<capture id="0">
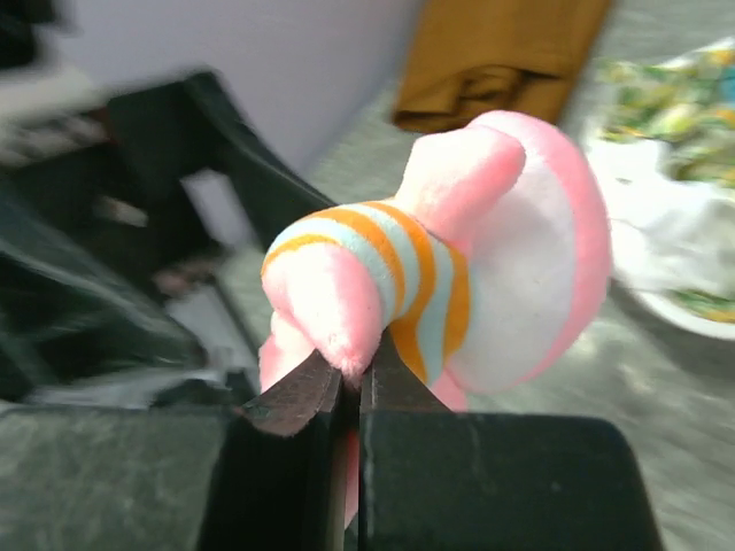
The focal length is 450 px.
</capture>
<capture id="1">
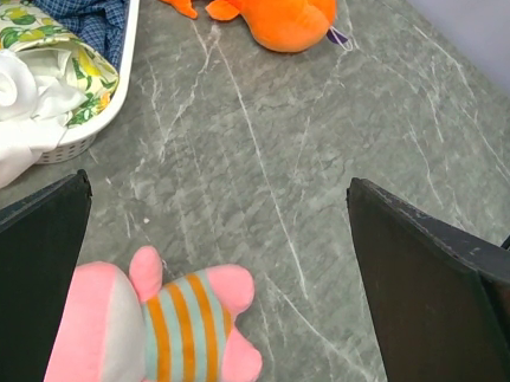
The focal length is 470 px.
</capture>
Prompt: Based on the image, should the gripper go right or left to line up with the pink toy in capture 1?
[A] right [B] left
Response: B

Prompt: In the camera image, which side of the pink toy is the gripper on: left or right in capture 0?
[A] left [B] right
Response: A

